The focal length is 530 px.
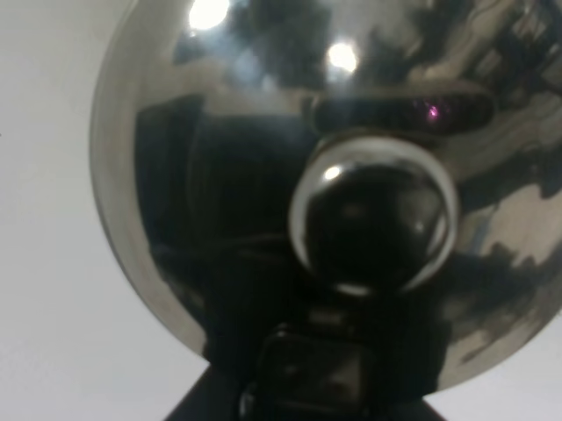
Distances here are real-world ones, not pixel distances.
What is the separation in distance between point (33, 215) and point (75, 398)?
140mm

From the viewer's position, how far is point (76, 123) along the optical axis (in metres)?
0.365

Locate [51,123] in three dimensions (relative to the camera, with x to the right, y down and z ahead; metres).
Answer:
(-0.159, -0.062, 0.365)

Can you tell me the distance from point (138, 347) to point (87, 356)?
3.7 centimetres

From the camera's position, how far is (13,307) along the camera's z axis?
0.381m

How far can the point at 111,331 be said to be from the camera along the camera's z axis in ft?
1.300

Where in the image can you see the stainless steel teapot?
(291, 193)

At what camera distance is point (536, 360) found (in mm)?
345

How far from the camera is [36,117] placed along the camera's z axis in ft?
1.190

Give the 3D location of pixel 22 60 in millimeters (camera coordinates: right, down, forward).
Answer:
(-175, -102, 357)

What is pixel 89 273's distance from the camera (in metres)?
0.388

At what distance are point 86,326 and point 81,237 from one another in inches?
2.64

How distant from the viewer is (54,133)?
367 mm

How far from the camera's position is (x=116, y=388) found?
1.323 ft

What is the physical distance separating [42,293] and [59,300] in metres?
0.012
